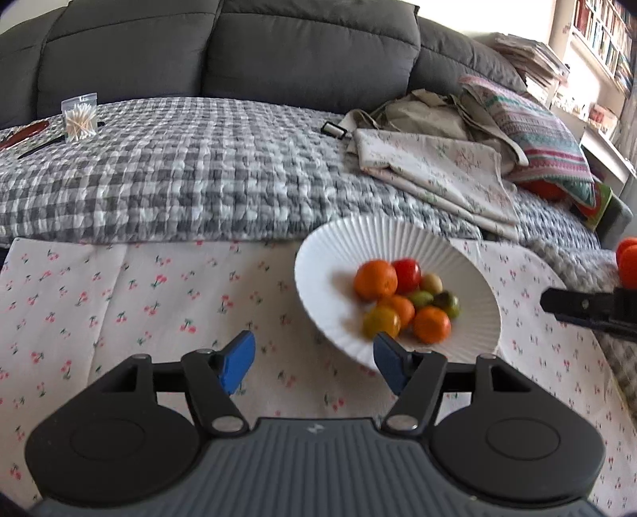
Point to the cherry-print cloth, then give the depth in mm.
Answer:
(139, 297), 249 mm

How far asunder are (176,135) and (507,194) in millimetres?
580

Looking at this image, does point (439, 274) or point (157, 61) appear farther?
point (157, 61)

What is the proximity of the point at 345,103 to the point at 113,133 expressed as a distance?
572 millimetres

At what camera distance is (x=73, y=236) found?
10.48 inches

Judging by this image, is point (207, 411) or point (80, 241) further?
point (80, 241)

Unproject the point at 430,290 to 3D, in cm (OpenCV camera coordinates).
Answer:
(12.1, 2.4, 29.2)

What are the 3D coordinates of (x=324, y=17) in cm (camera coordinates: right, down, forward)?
(2.9, -69.0, 60.3)

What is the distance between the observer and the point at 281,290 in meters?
0.288

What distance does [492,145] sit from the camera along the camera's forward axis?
0.503 meters

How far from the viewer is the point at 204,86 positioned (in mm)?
659

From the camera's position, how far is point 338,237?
0.321m

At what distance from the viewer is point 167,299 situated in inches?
10.02

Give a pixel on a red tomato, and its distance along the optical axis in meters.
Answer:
(407, 273), 0.295 meters

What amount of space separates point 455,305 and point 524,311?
162 mm

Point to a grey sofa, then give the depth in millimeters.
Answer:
[239,47], 608 millimeters

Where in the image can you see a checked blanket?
[178,179]

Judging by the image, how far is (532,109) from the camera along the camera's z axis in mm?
535

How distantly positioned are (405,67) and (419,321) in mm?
793

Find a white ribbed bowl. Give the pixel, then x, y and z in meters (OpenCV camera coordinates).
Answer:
(469,338), at (0.149, 0.068, 0.250)

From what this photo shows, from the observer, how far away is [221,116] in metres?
0.527

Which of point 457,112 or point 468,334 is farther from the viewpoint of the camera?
point 457,112
